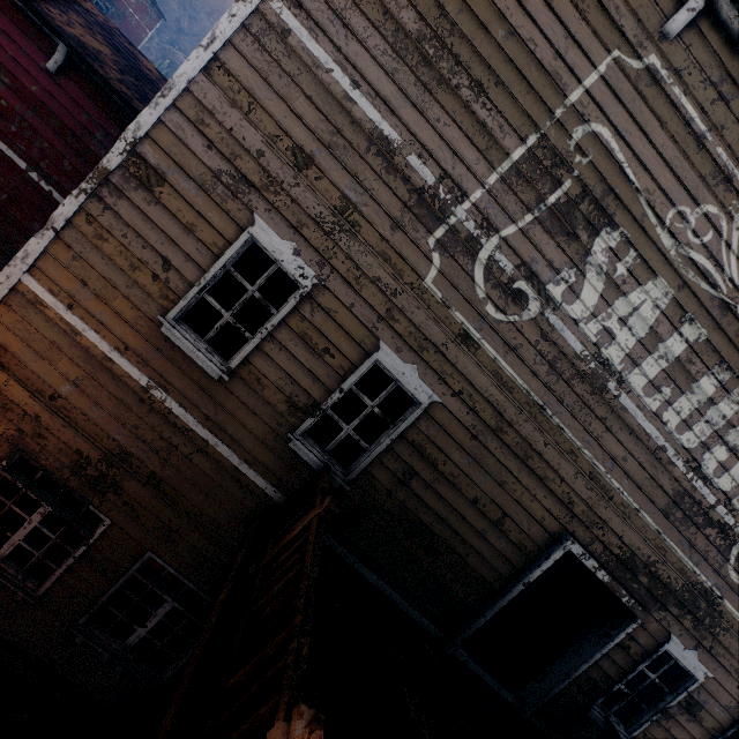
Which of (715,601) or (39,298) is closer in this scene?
(39,298)

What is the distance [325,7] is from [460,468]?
17.7ft

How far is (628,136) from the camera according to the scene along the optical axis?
13.8 feet

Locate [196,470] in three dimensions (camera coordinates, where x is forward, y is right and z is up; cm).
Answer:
(462, -216, -126)

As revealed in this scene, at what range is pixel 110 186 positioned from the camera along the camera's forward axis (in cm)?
404

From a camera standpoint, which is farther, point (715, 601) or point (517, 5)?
point (715, 601)

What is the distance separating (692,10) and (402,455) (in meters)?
5.83

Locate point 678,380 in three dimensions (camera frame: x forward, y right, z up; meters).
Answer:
(4.72, 3.94, -0.14)

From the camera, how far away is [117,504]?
4.64 metres

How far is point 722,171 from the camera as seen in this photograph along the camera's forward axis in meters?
4.32

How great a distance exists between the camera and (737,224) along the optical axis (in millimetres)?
4426

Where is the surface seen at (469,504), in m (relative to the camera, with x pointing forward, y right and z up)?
(4.88, 1.32, -1.78)

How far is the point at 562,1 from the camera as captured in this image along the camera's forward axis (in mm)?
3949

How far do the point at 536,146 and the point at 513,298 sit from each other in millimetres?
1697

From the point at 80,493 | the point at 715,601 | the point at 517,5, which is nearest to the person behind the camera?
the point at 517,5

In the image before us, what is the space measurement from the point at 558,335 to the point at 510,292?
2.66ft

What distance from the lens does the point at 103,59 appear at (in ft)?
21.5

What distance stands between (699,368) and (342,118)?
5310 mm

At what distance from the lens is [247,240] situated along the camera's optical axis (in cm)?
419

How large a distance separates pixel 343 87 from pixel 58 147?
589 cm

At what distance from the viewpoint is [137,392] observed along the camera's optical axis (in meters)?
4.41

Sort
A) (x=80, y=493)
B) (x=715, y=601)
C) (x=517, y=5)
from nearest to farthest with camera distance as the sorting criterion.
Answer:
(x=517, y=5)
(x=80, y=493)
(x=715, y=601)

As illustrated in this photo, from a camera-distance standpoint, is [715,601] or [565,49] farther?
[715,601]
